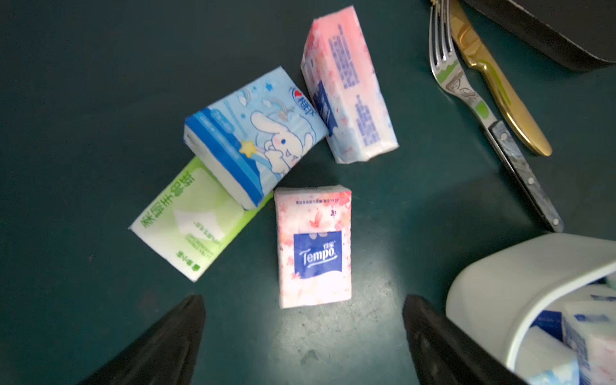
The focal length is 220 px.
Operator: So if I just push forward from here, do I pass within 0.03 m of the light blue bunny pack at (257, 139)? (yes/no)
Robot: No.
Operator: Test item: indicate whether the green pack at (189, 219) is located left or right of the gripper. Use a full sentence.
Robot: To center on the green pack at (189, 219), the arm must translate left.
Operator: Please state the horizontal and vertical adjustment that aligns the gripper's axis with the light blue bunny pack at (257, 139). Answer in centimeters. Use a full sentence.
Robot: The sideways and vertical offset from the gripper's axis to the light blue bunny pack at (257, 139) is 2.6 cm to the left and 5.7 cm up.
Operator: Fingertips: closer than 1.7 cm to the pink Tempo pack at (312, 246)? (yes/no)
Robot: No.
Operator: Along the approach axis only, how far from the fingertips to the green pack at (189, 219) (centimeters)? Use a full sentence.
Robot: The approach depth from the fingertips to the green pack at (189, 219) is about 4.7 cm.
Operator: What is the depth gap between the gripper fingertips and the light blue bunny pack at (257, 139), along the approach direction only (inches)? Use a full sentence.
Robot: Counting only the direction the gripper points, the light blue bunny pack at (257, 139) is ahead of the jaw tips by 2.1 in.
